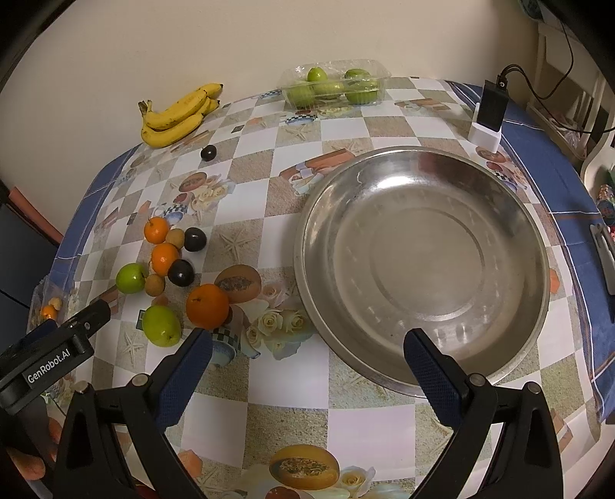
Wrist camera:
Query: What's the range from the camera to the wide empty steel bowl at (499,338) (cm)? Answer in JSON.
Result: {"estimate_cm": 13.8}
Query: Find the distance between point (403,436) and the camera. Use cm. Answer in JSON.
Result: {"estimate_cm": 12.8}
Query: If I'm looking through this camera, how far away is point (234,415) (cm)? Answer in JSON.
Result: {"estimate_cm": 16.2}
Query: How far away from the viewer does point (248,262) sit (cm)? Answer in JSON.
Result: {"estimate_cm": 22.8}
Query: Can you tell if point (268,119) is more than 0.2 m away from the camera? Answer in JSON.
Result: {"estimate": true}
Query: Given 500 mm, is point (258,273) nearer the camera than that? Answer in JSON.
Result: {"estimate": true}
